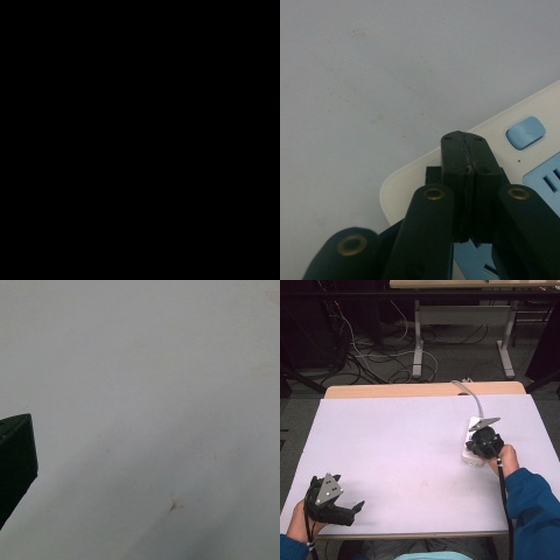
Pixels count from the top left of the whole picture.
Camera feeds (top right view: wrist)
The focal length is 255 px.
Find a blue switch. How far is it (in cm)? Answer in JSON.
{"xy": [526, 131], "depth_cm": 12.0}
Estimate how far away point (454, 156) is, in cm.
8.3
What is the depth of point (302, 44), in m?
0.169
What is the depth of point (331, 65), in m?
0.164
